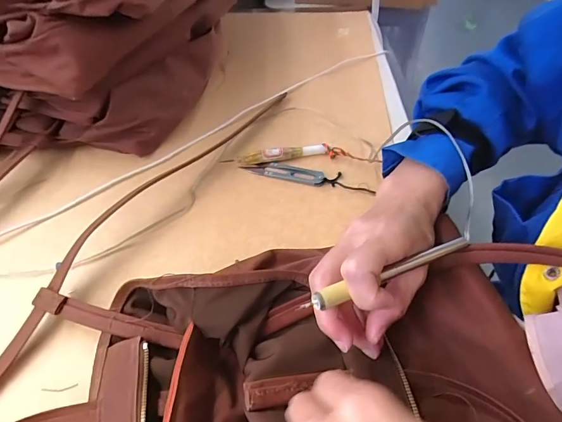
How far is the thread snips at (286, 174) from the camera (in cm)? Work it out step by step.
Opposite edges: (243, 167), (336, 180)
Real size ≈ 10.8 cm
Size in pixels = √((336 − 243)² + (180 − 167)²) = 94 px
Focal length ≈ 370 px
Depth = focal length × real size ÷ size in pixels = 370 × 10.8 ÷ 94 = 42.5 cm
